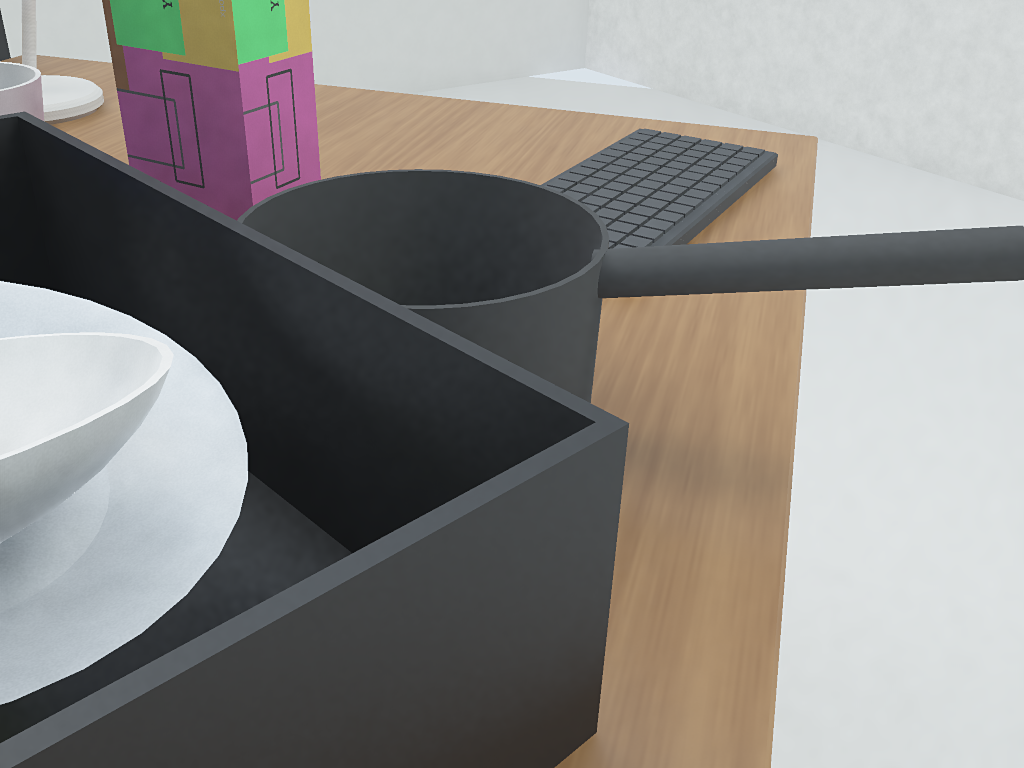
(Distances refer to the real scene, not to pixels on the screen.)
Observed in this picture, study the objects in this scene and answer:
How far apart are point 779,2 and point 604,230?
4.015 metres

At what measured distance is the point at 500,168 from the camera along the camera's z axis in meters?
0.836

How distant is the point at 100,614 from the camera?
0.914 feet

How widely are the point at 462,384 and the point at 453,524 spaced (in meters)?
0.083

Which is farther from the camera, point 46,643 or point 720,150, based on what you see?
point 720,150

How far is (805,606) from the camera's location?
1653 mm

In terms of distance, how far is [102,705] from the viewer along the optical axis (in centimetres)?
17.9

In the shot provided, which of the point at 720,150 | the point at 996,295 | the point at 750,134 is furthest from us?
the point at 996,295

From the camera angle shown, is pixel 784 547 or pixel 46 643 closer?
pixel 46 643

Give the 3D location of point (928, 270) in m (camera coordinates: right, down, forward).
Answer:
(0.166, -0.045, 0.396)

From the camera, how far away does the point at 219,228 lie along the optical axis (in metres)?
0.385

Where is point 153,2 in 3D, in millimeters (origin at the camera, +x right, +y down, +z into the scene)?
(-195, -207, 541)

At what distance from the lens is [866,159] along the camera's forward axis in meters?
3.849

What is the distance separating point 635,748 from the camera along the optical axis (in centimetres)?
32.2

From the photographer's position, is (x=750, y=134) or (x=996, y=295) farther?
(x=996, y=295)

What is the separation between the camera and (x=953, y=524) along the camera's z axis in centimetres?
185.9

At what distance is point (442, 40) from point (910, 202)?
86.68 inches

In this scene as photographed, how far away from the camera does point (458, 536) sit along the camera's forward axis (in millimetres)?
231

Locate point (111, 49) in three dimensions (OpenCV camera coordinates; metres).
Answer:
(-0.229, -0.192, 0.570)

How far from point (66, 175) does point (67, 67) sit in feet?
2.360

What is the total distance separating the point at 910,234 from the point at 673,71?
4461 millimetres

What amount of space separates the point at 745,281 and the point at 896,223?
3.092 m

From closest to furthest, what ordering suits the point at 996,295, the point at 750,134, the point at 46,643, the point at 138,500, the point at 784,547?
the point at 46,643
the point at 138,500
the point at 784,547
the point at 750,134
the point at 996,295
